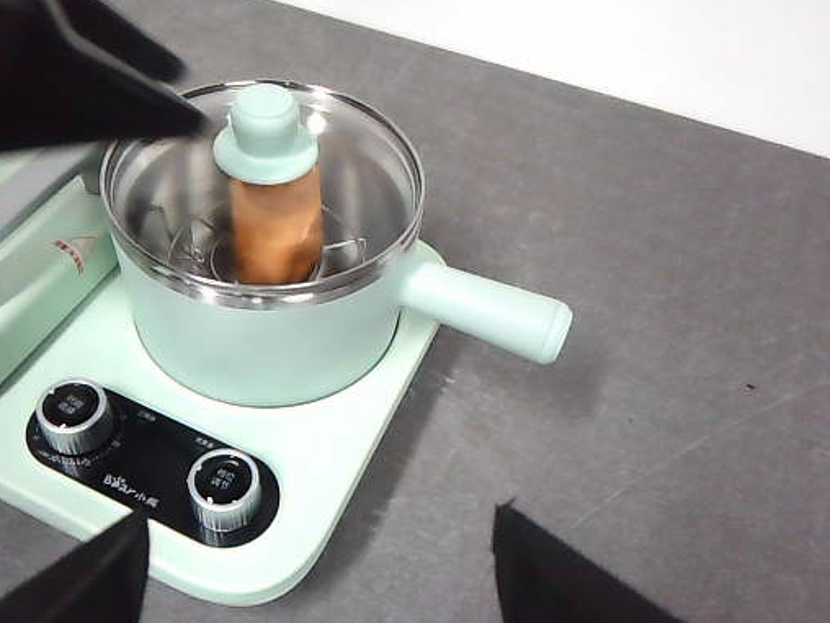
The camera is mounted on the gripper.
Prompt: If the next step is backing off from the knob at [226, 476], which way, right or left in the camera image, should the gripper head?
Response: right

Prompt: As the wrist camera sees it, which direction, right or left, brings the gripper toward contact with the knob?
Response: left

